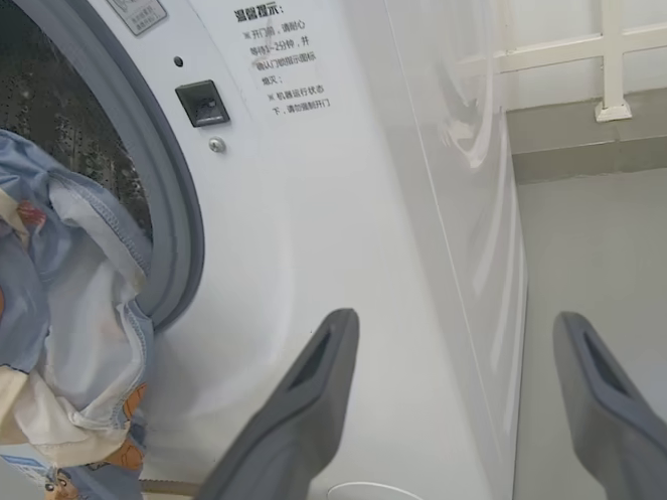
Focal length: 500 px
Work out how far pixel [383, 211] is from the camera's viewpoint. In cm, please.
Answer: about 22.8 cm
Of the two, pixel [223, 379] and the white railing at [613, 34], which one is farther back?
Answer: the white railing at [613, 34]
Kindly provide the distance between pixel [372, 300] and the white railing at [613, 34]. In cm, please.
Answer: about 73.6 cm
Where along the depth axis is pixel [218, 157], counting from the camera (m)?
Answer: about 0.267 m
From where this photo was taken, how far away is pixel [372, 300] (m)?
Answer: about 0.266 m
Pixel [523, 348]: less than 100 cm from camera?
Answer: yes
